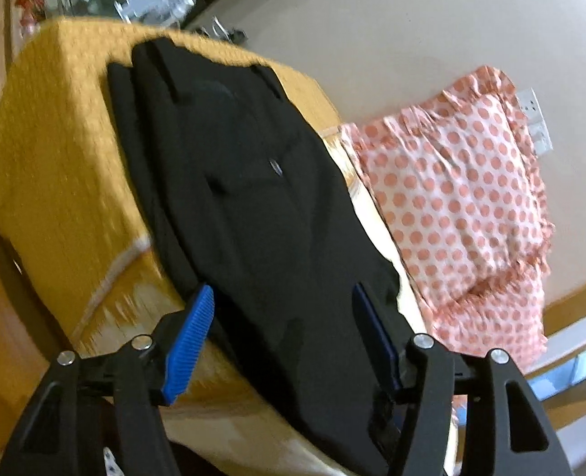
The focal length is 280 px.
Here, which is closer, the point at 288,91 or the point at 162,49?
the point at 162,49

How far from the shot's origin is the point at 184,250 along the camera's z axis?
0.114m

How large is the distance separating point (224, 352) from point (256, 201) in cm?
8.0

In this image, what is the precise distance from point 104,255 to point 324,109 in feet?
1.527

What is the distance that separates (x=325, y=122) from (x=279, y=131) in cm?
27.8

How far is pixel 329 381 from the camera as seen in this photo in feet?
0.470

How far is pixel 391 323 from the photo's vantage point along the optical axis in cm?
8.6

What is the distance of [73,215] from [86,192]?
0.027m

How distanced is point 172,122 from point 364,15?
2.097 feet

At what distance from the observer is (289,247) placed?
15.7 cm

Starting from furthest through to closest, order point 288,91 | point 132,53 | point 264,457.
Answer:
point 288,91, point 264,457, point 132,53

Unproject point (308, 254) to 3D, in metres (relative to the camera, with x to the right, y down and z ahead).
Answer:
(0.009, 0.010, 0.172)

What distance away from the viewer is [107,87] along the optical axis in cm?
10.6

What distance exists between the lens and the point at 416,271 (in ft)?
1.819

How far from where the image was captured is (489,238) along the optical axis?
517mm

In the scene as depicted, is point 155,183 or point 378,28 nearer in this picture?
point 155,183

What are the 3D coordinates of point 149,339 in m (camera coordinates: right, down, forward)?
(-0.044, 0.032, 0.074)

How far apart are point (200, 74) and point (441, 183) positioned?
0.500m

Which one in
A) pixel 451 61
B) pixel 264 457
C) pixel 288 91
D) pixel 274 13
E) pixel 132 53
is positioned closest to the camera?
pixel 132 53

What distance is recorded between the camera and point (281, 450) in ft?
0.483

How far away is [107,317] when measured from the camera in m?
0.149

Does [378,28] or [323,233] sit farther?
[378,28]

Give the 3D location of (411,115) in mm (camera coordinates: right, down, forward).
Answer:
(260, -262, 519)
